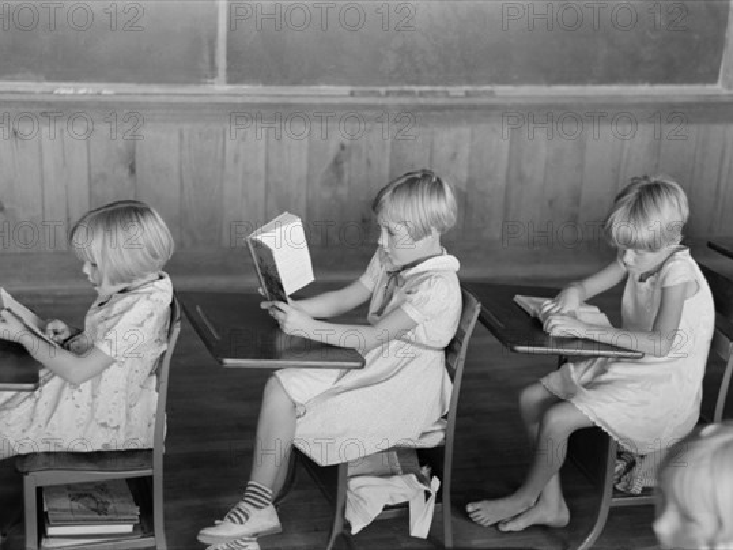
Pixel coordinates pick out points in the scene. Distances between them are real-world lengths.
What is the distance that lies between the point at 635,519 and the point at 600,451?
0.50 meters

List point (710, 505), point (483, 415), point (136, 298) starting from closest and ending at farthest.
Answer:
point (710, 505) < point (136, 298) < point (483, 415)

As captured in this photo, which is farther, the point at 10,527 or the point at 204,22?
the point at 204,22

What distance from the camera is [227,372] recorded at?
15.4 feet

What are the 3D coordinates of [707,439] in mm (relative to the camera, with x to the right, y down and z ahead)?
(497, 239, 1737)

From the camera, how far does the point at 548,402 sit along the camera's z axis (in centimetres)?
358

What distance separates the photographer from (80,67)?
5.03m

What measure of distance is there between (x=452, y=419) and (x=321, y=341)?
45 centimetres

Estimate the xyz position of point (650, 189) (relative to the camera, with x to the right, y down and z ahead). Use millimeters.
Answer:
(806, -241, 3381)

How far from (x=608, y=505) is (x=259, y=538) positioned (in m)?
1.01

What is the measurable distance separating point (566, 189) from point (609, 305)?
606mm

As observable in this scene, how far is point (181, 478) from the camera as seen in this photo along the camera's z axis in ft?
12.5

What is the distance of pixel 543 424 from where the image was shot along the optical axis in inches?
135

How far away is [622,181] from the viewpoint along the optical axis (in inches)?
233

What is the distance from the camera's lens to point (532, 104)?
5.59 meters

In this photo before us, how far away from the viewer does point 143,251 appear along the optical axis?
3.03 metres

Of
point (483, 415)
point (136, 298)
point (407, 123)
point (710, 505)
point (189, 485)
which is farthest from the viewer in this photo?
point (407, 123)

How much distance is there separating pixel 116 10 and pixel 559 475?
266cm

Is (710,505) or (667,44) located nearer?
(710,505)

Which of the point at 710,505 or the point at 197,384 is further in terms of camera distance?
the point at 197,384

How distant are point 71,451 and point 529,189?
131 inches

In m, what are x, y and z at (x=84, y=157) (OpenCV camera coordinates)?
(-1.22, -0.51, 5.17)

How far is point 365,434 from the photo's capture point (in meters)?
3.21
